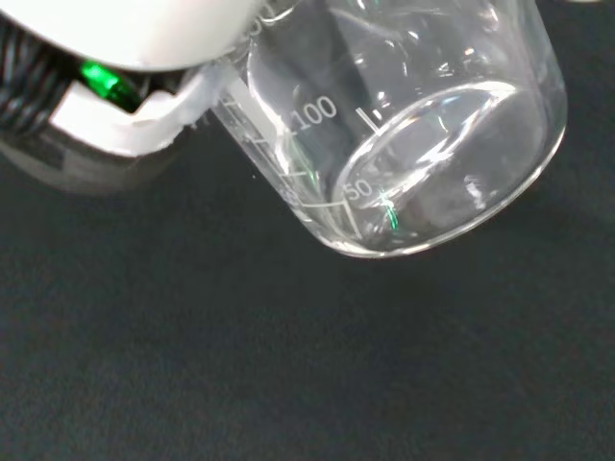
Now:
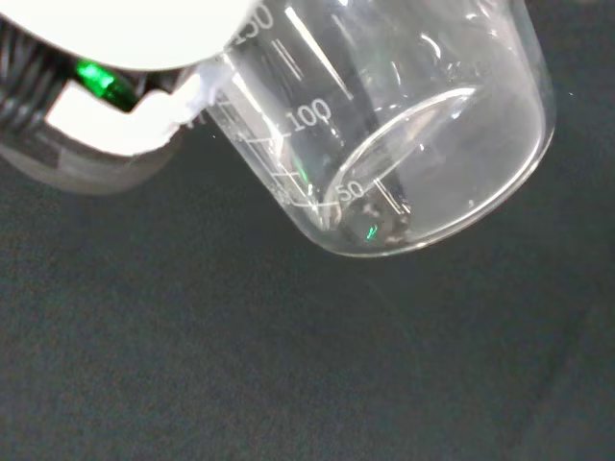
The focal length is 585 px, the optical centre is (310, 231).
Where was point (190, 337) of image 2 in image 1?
[246, 403]
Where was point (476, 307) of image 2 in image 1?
out of view
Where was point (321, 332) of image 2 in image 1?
[402, 388]
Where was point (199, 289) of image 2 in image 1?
[251, 345]
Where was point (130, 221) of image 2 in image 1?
[172, 275]
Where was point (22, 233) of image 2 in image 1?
[65, 299]
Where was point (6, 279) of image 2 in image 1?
[49, 350]
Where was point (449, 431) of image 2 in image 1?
out of view
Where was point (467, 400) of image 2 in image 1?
out of view
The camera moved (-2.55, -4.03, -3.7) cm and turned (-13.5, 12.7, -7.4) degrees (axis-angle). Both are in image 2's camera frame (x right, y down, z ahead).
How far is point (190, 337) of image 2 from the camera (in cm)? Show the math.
Match in image 1: (246, 403)
Lens distortion: small
With the camera's turn undone = (246, 403) rotated by (13.5, -12.7, 7.4) degrees = (101, 247)
Parallax in y = 247 - 337 = -90 px
Pixels from centre = 247 - 231 = 16 px
Depth = (focal length · move down - pixels from centre · move ahead) / parallax = (585 · (-4.03) - 16 · (-3.7)) / (-90) = (-2357.55 - (-59.2)) / (-90) = -2298.35 / (-90) = 25.5 cm
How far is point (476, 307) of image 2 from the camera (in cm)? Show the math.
Match in image 1: out of view, so can't triangulate
Depth by eye ≈ 28.8 cm
